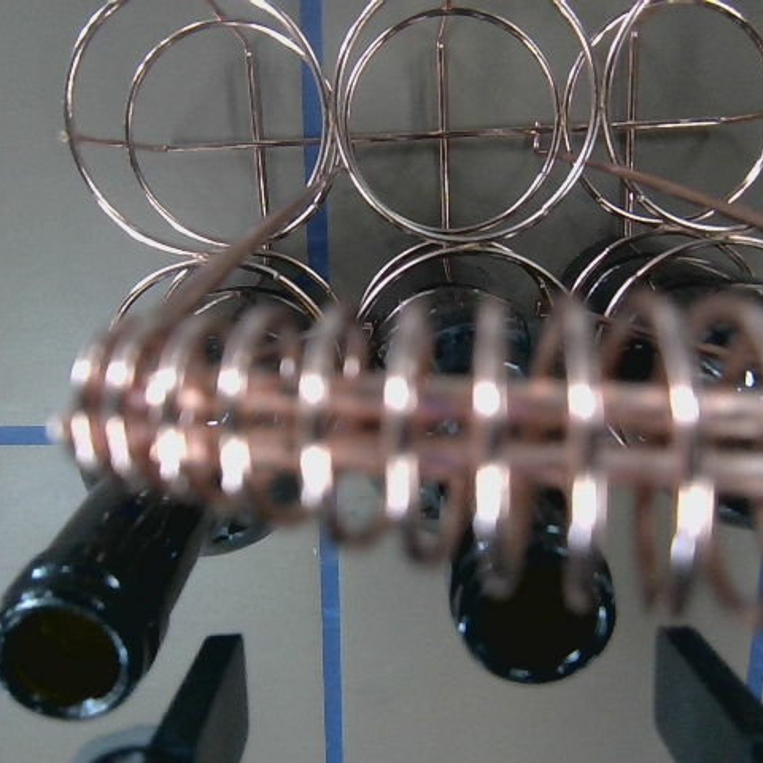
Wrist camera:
Give the lateral move that would center the gripper on the handle at (436, 414). Use millimetres. Roughly is fine. Just the number. Positive means right.

-3

